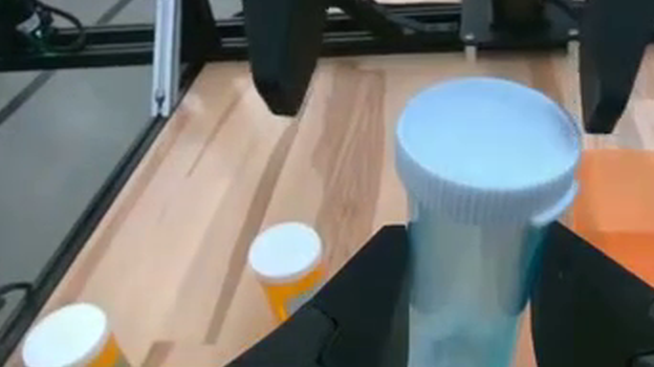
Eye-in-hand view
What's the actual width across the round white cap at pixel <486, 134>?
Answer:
The round white cap at pixel <486, 134> is roughly 2.5 cm across.
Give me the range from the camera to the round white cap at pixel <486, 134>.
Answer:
The z-distance from the camera to the round white cap at pixel <486, 134> is 8.8 cm.
